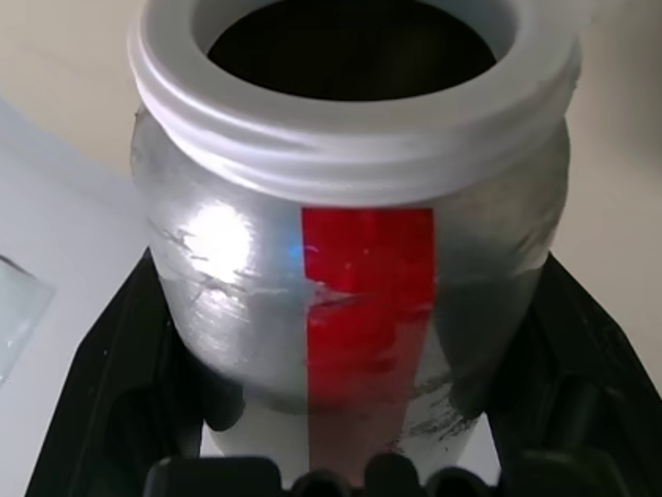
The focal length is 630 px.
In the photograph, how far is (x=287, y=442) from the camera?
0.283ft

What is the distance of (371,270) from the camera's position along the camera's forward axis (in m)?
0.064

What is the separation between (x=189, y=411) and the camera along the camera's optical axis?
9.0 cm

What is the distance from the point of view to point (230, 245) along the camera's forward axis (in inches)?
2.54

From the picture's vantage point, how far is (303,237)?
62 mm

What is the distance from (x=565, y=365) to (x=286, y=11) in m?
0.059

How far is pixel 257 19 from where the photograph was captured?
0.270ft

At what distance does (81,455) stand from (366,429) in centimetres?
3.5

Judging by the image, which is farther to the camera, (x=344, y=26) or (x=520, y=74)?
(x=344, y=26)

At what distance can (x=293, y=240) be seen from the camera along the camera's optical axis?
62mm

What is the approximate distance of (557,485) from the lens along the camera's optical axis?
6.4 cm

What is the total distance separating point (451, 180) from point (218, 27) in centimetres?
3.8

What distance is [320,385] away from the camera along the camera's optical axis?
0.075 meters

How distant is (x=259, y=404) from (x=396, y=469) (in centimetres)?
2.3

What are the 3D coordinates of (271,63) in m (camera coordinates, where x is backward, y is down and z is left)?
(-0.087, -0.026, 0.008)

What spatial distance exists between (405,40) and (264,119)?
1.49 inches

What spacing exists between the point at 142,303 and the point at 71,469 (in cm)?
2.7

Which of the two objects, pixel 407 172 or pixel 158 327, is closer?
pixel 407 172

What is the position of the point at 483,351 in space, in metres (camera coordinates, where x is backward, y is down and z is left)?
(-0.079, 0.013, -0.019)

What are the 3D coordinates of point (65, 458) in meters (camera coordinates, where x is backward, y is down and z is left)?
(-0.071, 0.024, 0.031)
